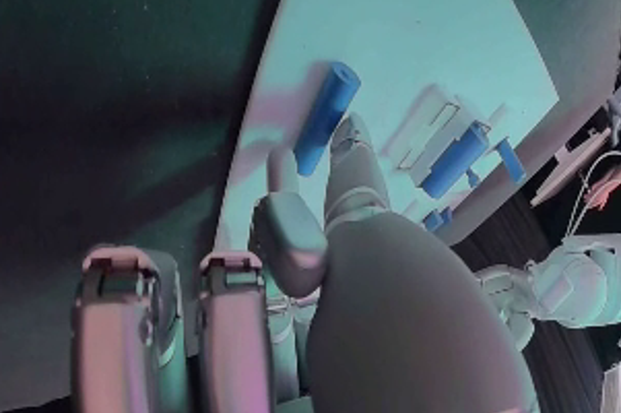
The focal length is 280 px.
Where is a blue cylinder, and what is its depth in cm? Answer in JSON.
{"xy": [473, 139], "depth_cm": 18.2}
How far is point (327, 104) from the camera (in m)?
0.12
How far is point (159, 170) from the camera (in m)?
0.11
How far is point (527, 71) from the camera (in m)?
0.20
